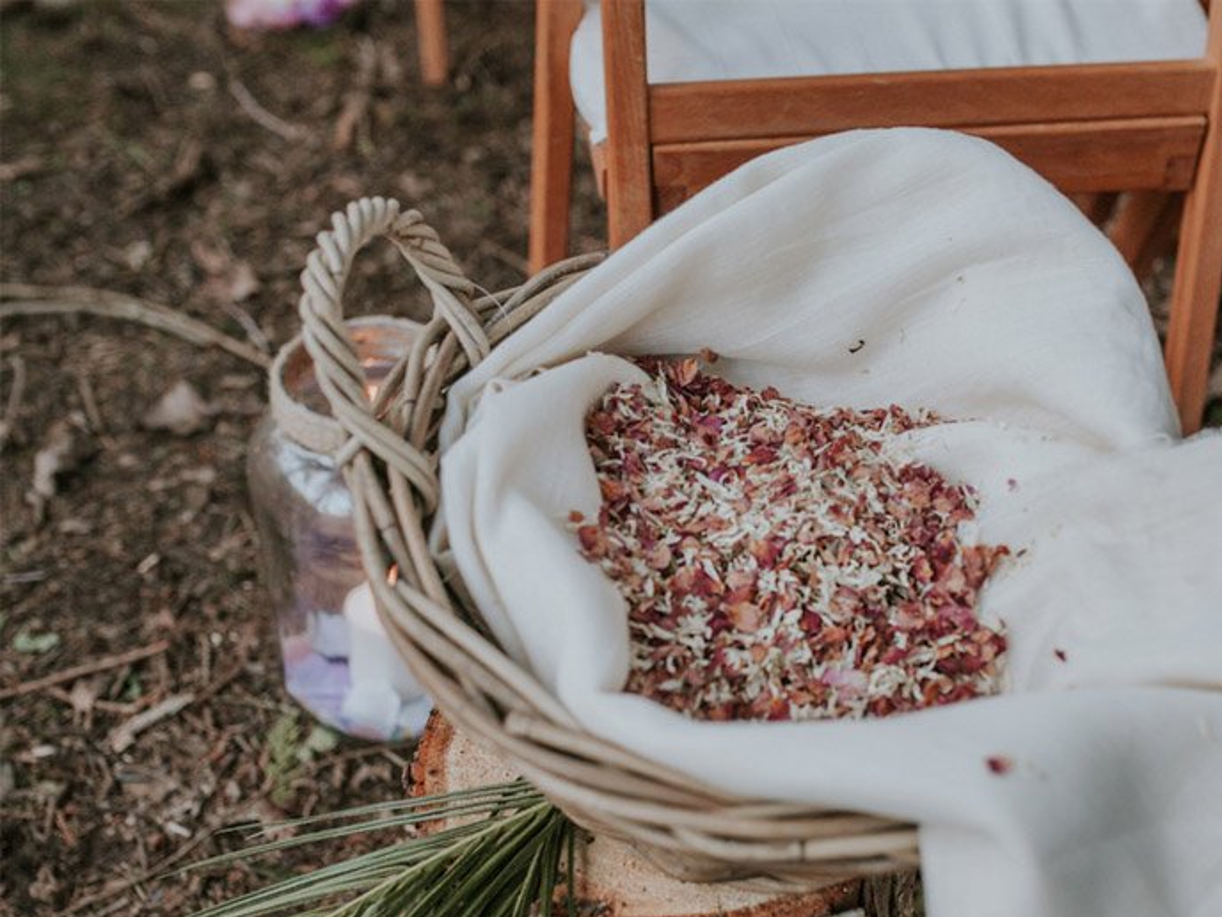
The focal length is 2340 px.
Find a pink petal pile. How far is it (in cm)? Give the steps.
Pixel: (784, 555)
Edge pixels: (588, 445), (997, 676)
Size in pixels = sqrt((997 - 588)^2 + (676 - 445)^2) = 470 px
True size: about 26.3 cm
Depth = focal length * true size / size in pixels = 2340 * 26.3 / 470 = 130.9 cm
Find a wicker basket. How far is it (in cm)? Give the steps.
Pixel: (455, 624)
Edge pixels: (306, 262), (722, 875)
Size in pixels = sqrt((722 - 306)^2 + (875 - 262)^2) = 741 px
True size: about 38.2 cm
Depth = focal length * true size / size in pixels = 2340 * 38.2 / 741 = 120.6 cm
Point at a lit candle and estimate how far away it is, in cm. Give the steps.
Pixel: (373, 669)
Edge pixels: (361, 583), (386, 736)
Size in pixels = sqrt((386 - 361)^2 + (736 - 583)^2) = 155 px
True size: about 11.5 cm
Depth = focal length * true size / size in pixels = 2340 * 11.5 / 155 = 173.6 cm
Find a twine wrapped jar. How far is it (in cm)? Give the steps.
Pixel: (325, 548)
Edge pixels: (297, 338), (347, 733)
Size in pixels = sqrt((347 - 297)^2 + (733 - 338)^2) = 398 px
True size: about 28.6 cm
Depth = focal length * true size / size in pixels = 2340 * 28.6 / 398 = 168.2 cm
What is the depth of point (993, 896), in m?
1.11
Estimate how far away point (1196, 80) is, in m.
1.64
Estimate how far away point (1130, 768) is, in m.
1.15
